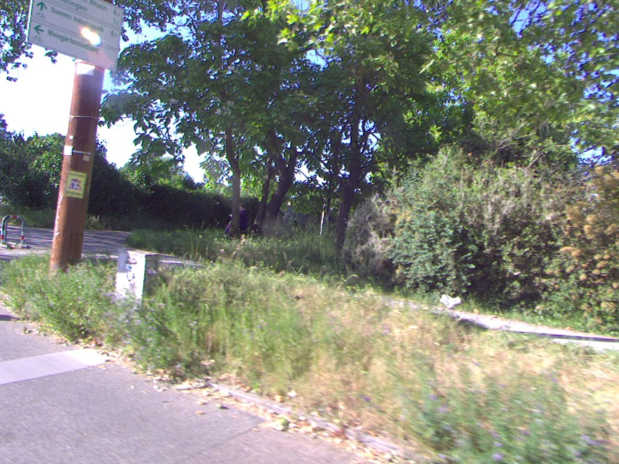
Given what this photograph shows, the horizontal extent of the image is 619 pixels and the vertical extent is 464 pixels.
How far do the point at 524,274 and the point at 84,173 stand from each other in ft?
23.0

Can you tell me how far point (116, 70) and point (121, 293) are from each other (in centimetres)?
285

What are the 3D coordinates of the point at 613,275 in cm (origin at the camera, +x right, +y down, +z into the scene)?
(506, 70, 836)

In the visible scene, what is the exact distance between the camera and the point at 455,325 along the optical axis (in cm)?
599

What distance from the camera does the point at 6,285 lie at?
22.0 feet

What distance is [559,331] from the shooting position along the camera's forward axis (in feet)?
25.1

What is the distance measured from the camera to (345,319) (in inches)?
199

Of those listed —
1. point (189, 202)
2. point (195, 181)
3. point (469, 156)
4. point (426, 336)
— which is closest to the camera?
point (426, 336)

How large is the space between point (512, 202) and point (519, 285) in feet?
4.53

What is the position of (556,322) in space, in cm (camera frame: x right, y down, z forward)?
(398, 140, 814)

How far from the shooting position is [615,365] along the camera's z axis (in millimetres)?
5339

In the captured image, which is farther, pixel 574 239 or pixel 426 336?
pixel 574 239

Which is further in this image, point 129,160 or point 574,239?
point 129,160

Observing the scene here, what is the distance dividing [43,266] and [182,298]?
242 cm

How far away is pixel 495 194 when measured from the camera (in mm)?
8970

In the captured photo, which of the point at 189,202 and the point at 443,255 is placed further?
the point at 189,202

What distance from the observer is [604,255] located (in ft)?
26.8

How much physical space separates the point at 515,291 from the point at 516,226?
147 cm

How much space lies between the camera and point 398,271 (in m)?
9.93

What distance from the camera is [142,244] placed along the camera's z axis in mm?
14044

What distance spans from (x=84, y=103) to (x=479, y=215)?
665 cm

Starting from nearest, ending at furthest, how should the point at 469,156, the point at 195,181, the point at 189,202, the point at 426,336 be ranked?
the point at 426,336
the point at 469,156
the point at 189,202
the point at 195,181

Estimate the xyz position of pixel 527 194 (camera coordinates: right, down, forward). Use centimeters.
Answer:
(383, -64, 892)
